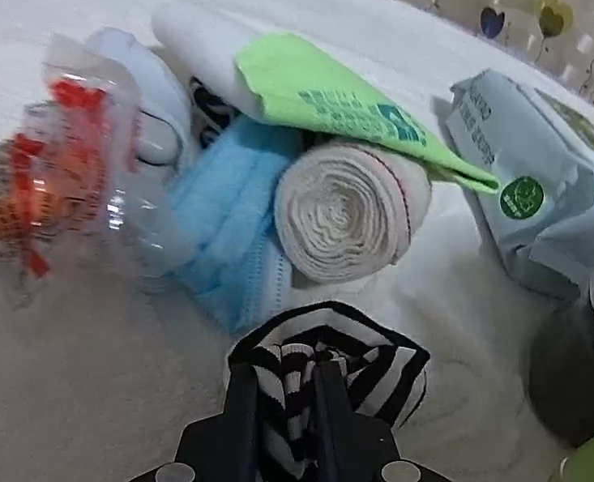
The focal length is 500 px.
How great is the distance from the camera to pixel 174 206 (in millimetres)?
142

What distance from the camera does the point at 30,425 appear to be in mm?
114

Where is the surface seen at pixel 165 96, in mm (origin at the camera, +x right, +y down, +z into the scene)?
(-46, -51, 166)

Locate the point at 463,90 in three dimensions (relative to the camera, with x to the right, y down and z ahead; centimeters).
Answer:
(11.1, -10.0, 30.9)

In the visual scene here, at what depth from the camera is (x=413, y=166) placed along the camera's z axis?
162mm

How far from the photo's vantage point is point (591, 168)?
200 mm

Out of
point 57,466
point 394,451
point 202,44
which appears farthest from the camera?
point 202,44

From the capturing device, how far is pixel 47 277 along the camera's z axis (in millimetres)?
130

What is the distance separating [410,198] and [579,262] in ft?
0.345

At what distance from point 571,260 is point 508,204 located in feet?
0.157

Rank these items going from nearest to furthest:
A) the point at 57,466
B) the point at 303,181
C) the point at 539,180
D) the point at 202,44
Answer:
the point at 57,466, the point at 303,181, the point at 202,44, the point at 539,180

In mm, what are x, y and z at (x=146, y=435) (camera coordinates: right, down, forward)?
(-41, 54, 126)

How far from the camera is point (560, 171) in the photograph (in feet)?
0.706

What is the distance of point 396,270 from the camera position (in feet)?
0.682

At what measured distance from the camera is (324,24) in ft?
1.216

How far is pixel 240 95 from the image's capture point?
0.156 metres

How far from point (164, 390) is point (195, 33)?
5.34 inches

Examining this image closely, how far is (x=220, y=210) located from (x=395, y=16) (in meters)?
0.393

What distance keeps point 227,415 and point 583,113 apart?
0.576 metres

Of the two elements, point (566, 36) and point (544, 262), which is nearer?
point (544, 262)

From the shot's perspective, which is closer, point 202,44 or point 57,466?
point 57,466

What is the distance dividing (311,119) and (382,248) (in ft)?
0.147

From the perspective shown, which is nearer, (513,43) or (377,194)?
(377,194)
